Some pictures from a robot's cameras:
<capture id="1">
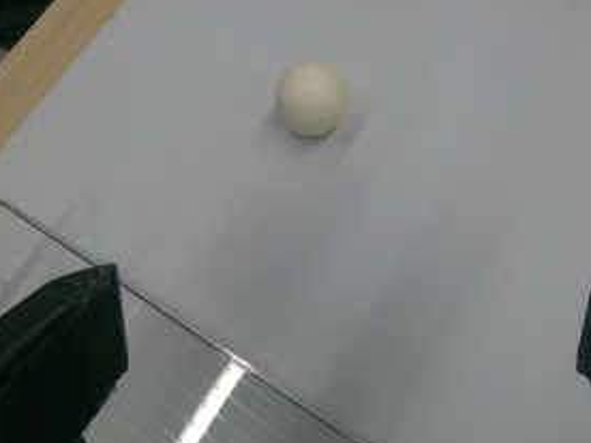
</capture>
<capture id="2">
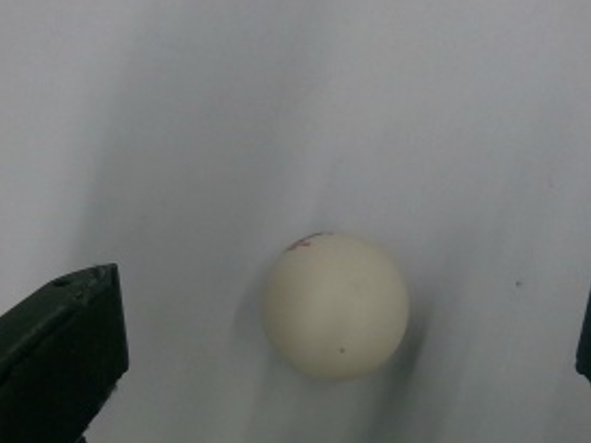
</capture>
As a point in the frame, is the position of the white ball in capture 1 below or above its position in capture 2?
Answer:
Above.
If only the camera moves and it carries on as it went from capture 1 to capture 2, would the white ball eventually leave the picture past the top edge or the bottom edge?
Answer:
The bottom edge.
